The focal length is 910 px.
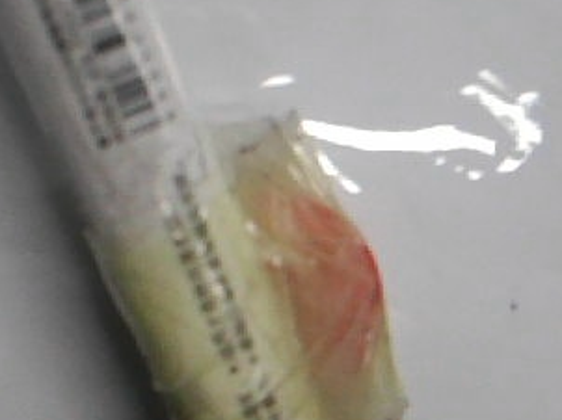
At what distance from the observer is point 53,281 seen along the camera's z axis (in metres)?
0.120

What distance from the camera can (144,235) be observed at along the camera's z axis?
94 mm

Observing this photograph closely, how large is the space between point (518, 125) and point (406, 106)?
0.051ft

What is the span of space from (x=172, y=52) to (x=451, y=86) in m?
0.037

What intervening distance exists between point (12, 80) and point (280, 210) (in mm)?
39

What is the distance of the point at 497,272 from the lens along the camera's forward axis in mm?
128

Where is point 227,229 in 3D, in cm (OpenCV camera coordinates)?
(-0.6, 0.2, 9.8)

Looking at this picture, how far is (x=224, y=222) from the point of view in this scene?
97mm

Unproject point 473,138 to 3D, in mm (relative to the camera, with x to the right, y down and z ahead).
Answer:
(26, -9, 124)

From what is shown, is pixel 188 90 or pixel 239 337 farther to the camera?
pixel 188 90

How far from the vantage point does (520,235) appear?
127mm

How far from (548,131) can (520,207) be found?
0.035 feet

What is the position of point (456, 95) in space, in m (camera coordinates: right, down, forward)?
(0.023, -0.015, 0.123)

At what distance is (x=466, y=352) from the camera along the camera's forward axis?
129 millimetres

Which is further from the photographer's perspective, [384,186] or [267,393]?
[384,186]

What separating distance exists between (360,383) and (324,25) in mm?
46

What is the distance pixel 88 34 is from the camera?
89mm

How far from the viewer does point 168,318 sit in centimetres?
9.6

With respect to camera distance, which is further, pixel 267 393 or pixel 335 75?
pixel 335 75

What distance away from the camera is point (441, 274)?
0.415 ft

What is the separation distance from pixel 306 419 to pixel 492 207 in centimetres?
4.2
